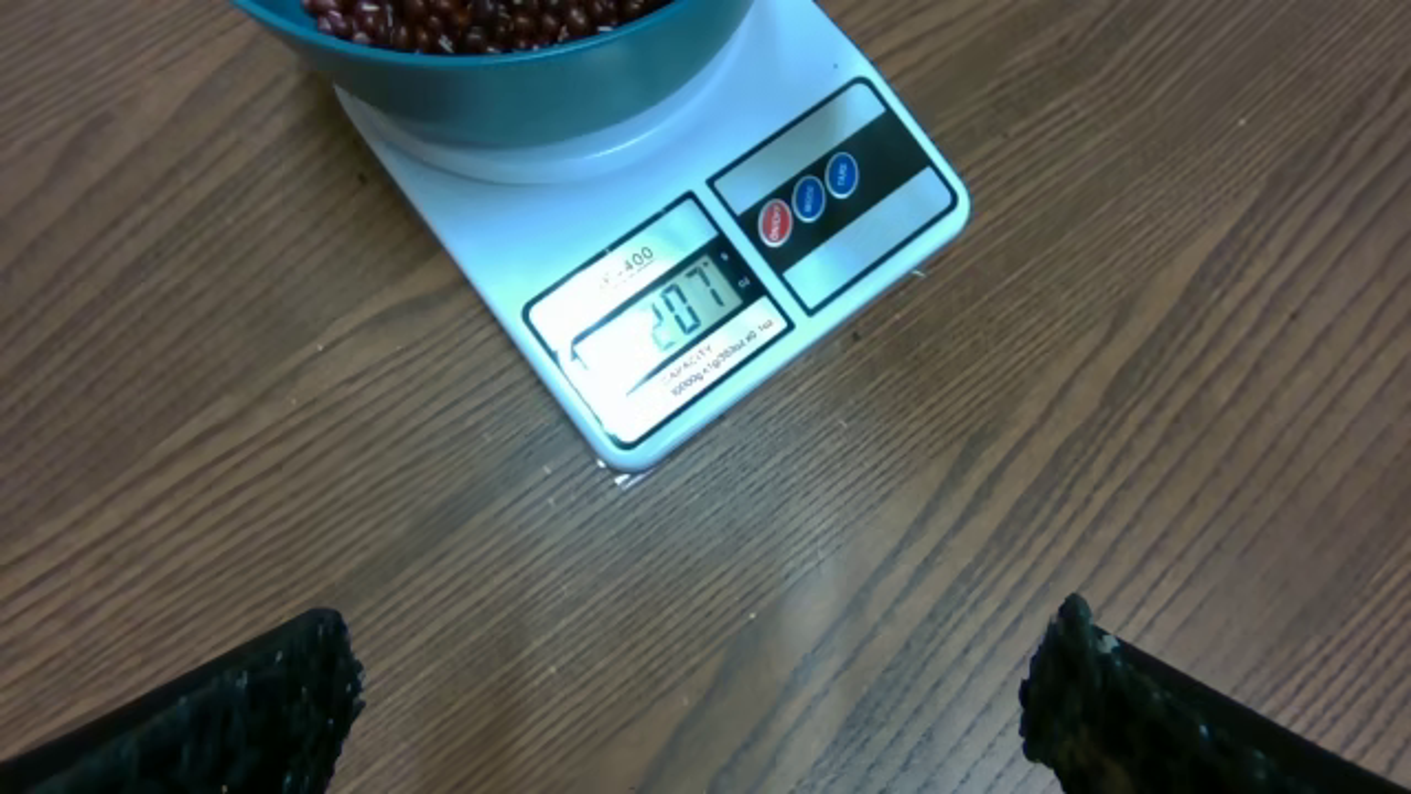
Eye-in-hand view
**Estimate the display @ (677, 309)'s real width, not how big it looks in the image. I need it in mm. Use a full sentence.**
Edge to edge, the display @ (677, 309) spans 21 millimetres.

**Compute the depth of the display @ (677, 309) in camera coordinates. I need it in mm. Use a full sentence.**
From where the picture was taken, the display @ (677, 309) is about 226 millimetres away.

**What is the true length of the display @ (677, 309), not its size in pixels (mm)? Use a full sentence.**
The longest measurement of the display @ (677, 309) is around 51 millimetres.

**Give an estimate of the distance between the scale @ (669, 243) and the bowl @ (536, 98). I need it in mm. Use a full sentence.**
The real-world distance between the scale @ (669, 243) and the bowl @ (536, 98) is approximately 69 millimetres.

